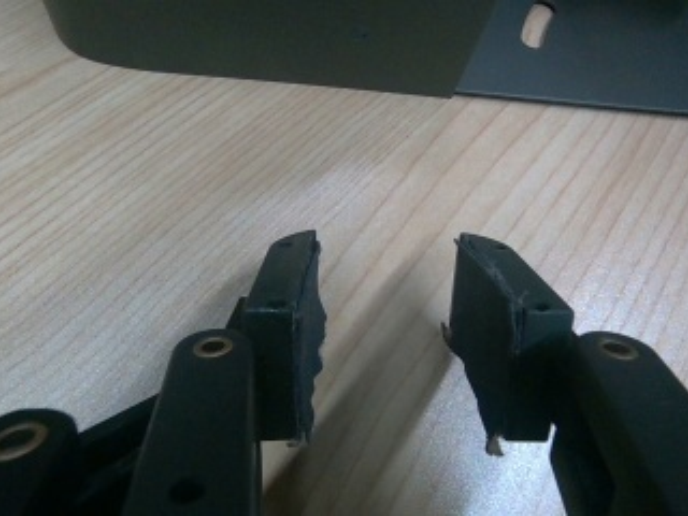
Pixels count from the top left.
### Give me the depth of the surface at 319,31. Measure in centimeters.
Somewhere near 12.3 cm.

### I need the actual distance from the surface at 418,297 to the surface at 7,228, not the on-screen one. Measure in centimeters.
Approximately 10.0 cm.

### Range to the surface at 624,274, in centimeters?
Close to 12.5 cm.

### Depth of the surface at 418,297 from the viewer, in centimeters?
11.6 cm or so.

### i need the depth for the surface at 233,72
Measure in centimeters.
The surface at 233,72 sits about 13.5 cm away.

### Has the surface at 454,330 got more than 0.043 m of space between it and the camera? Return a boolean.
true

